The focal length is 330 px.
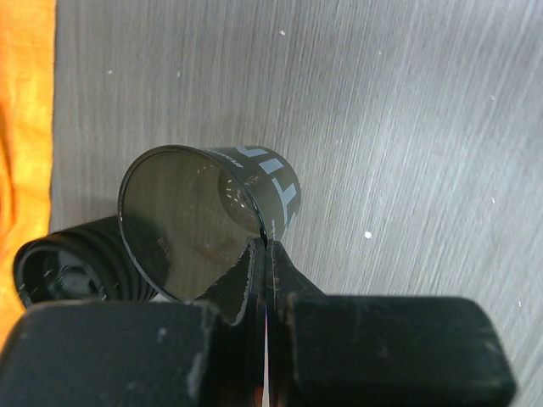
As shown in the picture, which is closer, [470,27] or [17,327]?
[17,327]

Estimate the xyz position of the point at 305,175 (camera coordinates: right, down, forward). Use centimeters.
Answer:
(2.8, -2.4, 27.6)

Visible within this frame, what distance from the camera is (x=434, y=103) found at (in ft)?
0.791

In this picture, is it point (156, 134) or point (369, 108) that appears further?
point (156, 134)

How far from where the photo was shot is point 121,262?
25.8cm

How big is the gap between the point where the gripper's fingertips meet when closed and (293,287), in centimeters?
6.1

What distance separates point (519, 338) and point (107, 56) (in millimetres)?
425

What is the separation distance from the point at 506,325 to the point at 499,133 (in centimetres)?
16.2

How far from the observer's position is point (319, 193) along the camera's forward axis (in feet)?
0.914

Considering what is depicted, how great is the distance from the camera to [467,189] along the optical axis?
253mm

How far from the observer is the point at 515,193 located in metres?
0.247

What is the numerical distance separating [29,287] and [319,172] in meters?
0.247

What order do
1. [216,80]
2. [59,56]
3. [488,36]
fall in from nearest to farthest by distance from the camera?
[488,36] → [216,80] → [59,56]

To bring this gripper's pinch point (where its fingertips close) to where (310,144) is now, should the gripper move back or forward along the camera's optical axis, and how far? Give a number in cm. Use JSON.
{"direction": "forward", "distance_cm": 11.9}

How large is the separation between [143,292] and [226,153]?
17.1 centimetres

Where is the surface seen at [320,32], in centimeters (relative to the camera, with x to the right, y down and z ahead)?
(3.5, -12.7, 24.3)

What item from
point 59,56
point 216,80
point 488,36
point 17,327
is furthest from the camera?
point 59,56

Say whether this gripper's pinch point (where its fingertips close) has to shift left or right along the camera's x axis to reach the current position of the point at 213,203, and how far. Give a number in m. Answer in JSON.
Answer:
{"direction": "left", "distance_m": 0.034}

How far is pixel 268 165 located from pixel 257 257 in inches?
3.58

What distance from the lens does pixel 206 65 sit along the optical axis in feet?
0.875

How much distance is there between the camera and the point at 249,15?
0.817 feet

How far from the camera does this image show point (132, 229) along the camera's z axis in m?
0.181

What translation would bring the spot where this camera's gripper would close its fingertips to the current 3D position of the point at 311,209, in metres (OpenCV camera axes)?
(0.037, -0.014, 0.134)

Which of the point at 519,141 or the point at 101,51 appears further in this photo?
the point at 101,51

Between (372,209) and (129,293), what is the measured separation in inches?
8.11

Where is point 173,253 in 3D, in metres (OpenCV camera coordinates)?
(-0.058, 0.028, 0.195)

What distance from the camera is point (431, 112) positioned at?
24.3 centimetres
